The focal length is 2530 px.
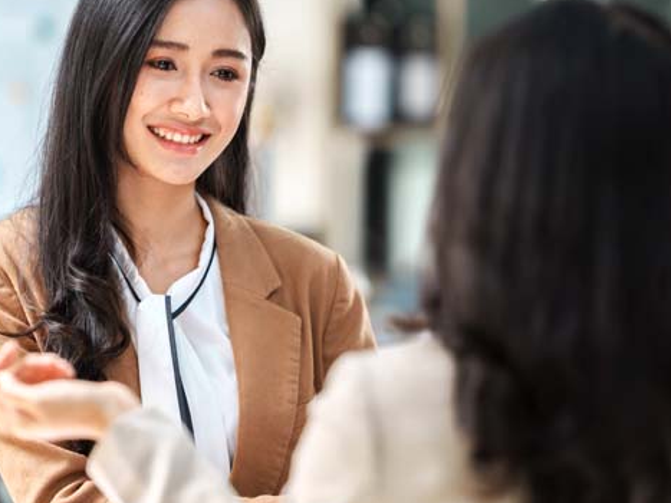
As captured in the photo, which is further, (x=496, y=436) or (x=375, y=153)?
(x=375, y=153)

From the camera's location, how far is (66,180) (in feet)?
10.3

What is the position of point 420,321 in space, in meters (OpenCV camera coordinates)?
(0.06, 0.05, 1.89)

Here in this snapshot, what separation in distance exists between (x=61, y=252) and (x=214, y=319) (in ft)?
0.81

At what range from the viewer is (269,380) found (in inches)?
125

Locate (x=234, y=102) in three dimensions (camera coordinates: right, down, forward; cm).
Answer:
(-13, -19, 317)

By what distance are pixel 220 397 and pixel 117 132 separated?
1.16ft

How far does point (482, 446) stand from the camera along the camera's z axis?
171cm

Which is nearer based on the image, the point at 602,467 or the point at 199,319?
the point at 602,467

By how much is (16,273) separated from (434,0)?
4.82m

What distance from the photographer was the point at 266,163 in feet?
27.4

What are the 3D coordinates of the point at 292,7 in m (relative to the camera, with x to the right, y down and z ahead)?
(-0.15, -0.82, 8.53)

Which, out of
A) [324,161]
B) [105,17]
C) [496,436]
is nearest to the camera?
[496,436]

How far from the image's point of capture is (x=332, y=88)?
23.9ft

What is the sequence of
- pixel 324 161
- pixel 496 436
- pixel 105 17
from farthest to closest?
pixel 324 161, pixel 105 17, pixel 496 436

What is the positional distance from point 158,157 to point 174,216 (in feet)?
0.64

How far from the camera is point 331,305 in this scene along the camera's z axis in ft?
11.0

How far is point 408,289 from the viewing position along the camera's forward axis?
7089 mm

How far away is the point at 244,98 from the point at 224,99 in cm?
10

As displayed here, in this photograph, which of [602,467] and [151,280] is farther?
[151,280]

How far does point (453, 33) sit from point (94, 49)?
4.38 meters

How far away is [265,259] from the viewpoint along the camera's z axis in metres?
3.30

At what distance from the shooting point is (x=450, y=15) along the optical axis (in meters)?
7.33
